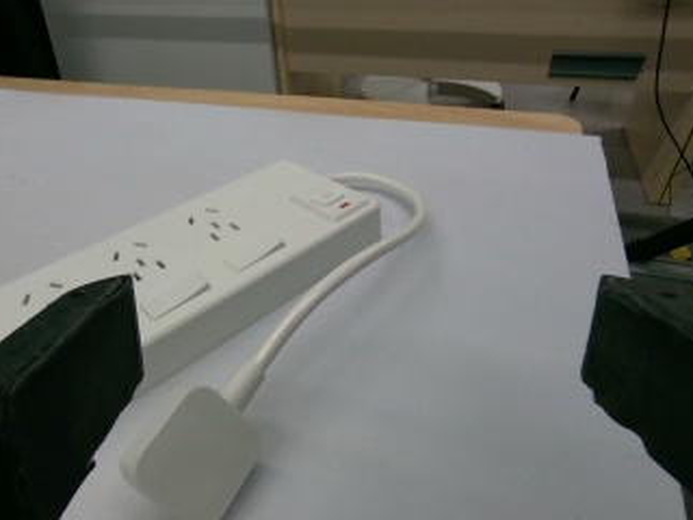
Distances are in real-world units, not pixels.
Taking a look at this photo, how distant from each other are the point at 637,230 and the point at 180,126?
1.321m

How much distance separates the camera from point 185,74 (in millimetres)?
1554

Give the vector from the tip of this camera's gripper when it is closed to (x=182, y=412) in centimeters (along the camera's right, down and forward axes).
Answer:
(-5.3, 4.1, 3.1)

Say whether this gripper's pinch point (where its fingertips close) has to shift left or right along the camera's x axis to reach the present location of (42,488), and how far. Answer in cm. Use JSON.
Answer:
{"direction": "left", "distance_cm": 4.3}

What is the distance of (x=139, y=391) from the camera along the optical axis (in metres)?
0.192

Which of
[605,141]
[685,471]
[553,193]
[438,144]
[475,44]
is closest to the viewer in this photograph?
[685,471]

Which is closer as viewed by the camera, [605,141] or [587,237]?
[587,237]

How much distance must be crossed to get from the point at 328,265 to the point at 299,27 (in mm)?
1346

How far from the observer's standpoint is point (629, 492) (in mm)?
161

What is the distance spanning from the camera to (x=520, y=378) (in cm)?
19.8

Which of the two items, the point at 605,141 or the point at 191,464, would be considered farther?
the point at 605,141

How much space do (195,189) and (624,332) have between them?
0.296m

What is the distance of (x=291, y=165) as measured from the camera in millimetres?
299

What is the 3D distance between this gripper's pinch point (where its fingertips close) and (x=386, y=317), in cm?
11.7

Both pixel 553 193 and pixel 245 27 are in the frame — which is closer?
pixel 553 193

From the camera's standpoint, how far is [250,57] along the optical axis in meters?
1.464

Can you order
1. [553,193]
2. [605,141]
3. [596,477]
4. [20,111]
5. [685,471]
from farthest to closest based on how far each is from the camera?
1. [605,141]
2. [20,111]
3. [553,193]
4. [596,477]
5. [685,471]

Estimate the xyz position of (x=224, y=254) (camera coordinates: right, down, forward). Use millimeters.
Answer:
(-60, -3, 227)

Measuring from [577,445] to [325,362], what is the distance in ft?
0.328

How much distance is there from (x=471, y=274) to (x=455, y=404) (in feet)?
0.268

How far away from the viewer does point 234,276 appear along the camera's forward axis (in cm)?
21.5

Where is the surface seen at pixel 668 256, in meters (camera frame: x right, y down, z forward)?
(0.802, -0.008, 1.222)

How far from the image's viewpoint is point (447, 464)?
0.555 ft

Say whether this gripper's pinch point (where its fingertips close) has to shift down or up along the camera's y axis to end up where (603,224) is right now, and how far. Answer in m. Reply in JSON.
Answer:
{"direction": "up", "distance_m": 0.027}

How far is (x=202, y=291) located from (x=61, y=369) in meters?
0.143

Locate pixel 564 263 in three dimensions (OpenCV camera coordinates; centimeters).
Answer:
(11.4, 0.2, 25.4)

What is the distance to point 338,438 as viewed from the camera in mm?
178
